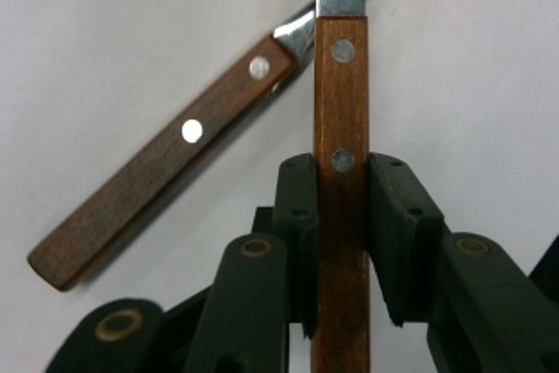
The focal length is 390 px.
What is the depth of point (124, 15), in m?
0.121
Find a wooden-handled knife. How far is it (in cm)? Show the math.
Position in the image: (343, 106)
Edge pixels: (315, 159), (367, 158)
Apparent size = √((367 − 315)² + (159 − 158)²) = 52 px
Actual size ≈ 1.2 cm
Distance from the camera = focal length × actual size / apparent size = 390 × 1.2 / 52 = 9.0 cm
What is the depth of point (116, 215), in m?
0.114
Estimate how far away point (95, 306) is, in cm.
12.0
